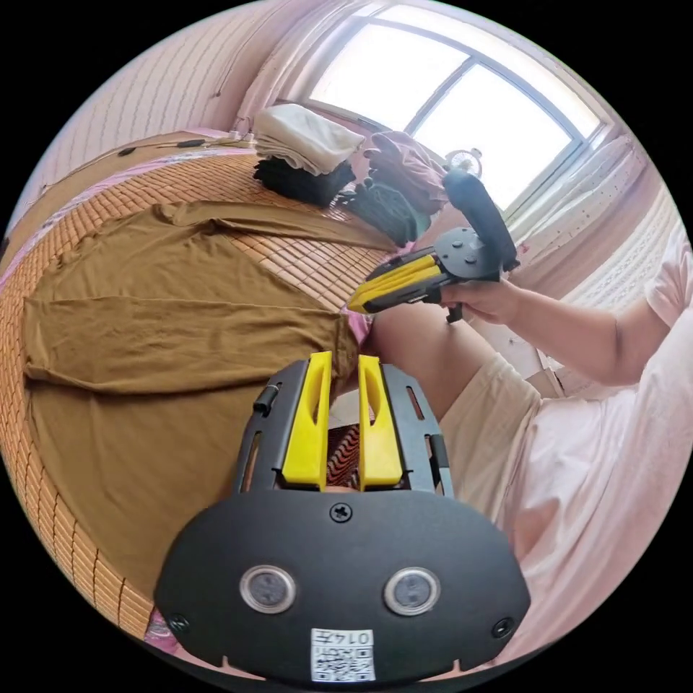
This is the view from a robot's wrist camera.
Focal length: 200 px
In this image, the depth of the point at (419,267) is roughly 18.6 cm.
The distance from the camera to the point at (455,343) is 30.5 cm.
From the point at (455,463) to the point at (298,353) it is 24.2 cm.
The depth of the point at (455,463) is 20.7 cm.
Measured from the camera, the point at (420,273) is 18.4 cm away.
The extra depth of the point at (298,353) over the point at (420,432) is 18.2 cm.
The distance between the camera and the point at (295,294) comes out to 30.3 cm.
